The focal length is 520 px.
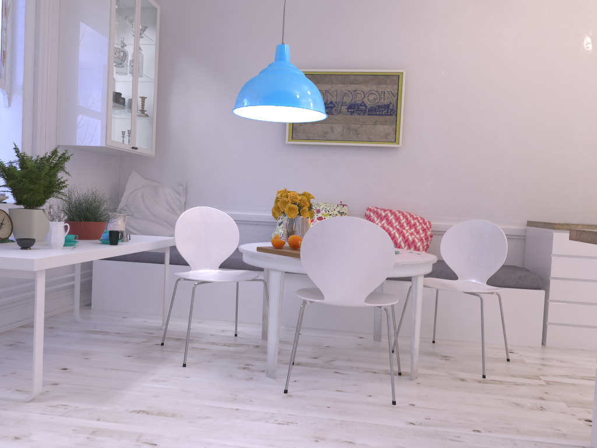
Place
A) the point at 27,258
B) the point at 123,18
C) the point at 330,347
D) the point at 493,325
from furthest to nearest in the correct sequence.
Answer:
the point at 123,18 > the point at 493,325 > the point at 330,347 > the point at 27,258

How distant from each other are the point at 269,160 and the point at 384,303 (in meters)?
2.35

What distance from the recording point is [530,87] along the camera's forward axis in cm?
414

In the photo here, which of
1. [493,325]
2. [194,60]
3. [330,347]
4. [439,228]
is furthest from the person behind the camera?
[194,60]

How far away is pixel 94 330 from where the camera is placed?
11.1 feet

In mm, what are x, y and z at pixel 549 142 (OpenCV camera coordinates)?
(2009, -651, 4137)

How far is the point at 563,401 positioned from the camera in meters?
2.50

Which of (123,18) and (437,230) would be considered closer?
(123,18)

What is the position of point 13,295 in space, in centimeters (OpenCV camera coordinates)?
(-184, 46, 334)

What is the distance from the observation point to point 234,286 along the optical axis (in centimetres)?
381

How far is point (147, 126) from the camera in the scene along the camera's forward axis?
4.36m

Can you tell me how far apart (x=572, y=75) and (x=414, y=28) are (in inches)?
51.2

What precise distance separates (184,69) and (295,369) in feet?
9.80

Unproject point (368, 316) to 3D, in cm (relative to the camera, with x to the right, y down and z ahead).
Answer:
(49, 65, 366)

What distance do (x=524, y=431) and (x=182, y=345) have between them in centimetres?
193

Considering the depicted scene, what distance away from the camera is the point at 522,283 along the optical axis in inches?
137

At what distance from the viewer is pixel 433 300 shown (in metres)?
3.59

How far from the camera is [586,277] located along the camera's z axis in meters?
3.47

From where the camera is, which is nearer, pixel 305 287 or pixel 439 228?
pixel 305 287

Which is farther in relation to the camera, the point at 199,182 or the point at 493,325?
the point at 199,182

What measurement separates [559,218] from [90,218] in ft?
11.5

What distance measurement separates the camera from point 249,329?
3590 millimetres

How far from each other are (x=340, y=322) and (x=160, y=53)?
2.86m
